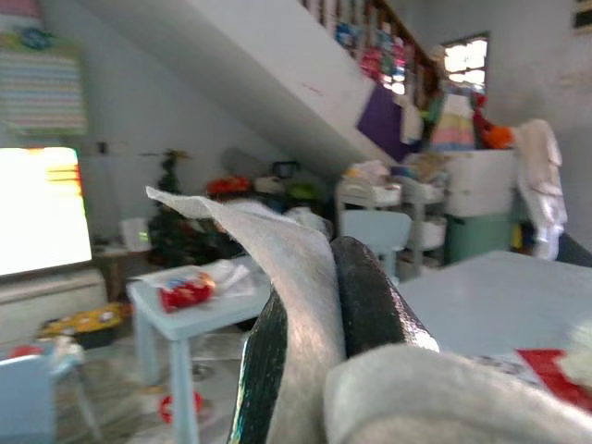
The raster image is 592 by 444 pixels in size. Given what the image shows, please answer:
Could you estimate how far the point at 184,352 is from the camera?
115.2 cm

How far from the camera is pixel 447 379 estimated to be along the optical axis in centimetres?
6.1

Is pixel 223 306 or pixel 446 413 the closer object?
pixel 446 413

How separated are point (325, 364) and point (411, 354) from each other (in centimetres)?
1.5

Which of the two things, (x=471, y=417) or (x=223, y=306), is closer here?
(x=471, y=417)

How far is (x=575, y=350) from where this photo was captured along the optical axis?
0.433 m

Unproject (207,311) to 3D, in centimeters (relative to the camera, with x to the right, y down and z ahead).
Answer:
(-29.9, 30.1, 122.3)

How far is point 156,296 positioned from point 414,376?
142.9 cm

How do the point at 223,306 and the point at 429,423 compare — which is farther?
the point at 223,306

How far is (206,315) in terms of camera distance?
1194 millimetres

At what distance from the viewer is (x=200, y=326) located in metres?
1.154

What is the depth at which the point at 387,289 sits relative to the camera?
2.93 inches

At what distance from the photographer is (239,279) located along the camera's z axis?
146.5cm

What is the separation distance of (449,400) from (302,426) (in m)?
0.024

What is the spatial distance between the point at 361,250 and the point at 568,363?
1.555 feet

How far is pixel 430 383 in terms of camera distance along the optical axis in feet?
0.200

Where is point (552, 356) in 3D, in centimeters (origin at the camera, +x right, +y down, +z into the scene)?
(30.5, 16.7, 45.1)

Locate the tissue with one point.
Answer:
(297, 249)
